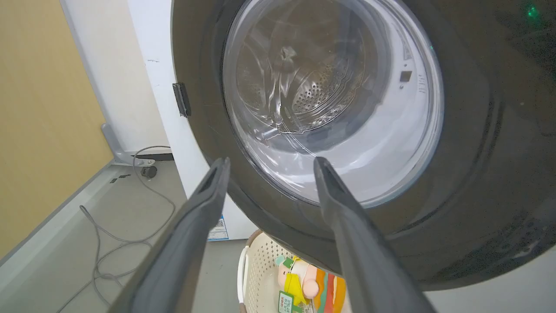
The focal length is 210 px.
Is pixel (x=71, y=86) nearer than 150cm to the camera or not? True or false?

True.

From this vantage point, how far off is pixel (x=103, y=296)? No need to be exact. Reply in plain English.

Maybe 54cm.

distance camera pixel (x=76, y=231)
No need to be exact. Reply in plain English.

Its depth is about 74cm.

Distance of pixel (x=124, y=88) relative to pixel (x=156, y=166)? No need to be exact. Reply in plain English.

I get 39cm.

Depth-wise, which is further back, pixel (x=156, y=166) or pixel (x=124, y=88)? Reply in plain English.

That would be pixel (x=156, y=166).

